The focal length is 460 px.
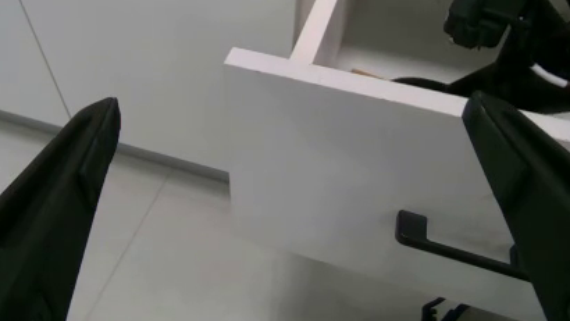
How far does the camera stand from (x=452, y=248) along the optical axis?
32.8 cm

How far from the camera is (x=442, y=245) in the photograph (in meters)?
0.327

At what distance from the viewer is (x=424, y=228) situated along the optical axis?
329mm

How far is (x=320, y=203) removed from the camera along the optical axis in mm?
352

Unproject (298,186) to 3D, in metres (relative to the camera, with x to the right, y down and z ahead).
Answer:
(0.010, 0.020, 0.343)

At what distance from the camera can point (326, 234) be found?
0.386 meters

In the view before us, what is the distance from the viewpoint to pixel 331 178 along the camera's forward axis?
32.3 centimetres

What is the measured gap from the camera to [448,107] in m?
0.247

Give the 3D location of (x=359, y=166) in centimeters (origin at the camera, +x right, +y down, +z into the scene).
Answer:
(4.9, 0.4, 30.3)

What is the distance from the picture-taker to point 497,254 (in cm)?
33.9

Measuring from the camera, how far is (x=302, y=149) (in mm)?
301
